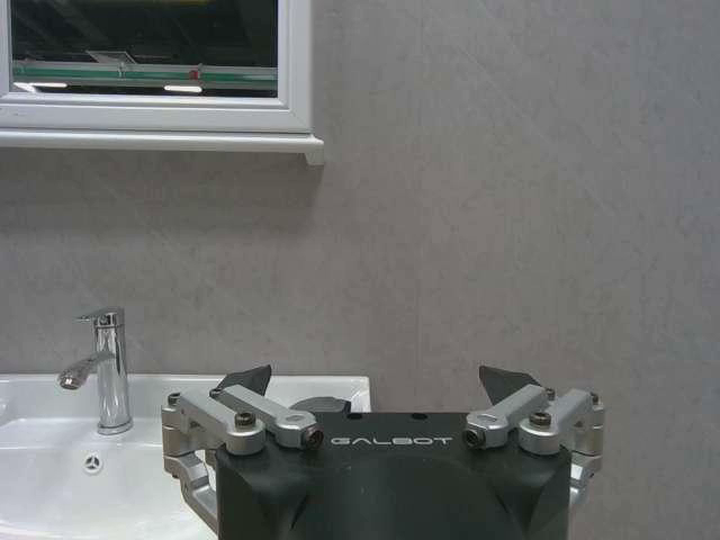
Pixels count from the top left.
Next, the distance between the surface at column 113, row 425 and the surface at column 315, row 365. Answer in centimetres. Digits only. 32.7
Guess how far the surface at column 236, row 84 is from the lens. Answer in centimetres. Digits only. 66.2
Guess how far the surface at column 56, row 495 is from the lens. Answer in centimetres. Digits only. 61.6
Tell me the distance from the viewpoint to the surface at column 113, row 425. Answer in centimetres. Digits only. 67.1
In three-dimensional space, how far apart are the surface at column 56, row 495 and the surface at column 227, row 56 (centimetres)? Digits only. 68.5
